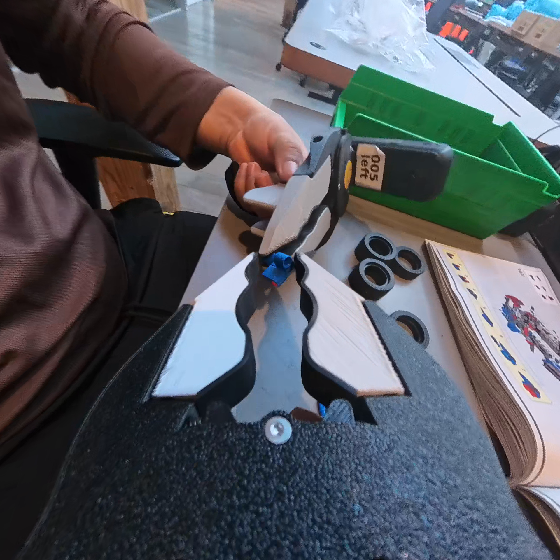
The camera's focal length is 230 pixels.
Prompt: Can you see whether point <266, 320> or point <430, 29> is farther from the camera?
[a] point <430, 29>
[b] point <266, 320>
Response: a

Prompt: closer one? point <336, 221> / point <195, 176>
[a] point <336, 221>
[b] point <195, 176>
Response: a

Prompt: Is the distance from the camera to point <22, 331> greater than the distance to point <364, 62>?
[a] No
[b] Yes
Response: a

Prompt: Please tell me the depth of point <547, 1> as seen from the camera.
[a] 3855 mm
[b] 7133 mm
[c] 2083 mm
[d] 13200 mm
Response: c

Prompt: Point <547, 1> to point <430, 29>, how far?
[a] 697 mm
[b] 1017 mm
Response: b

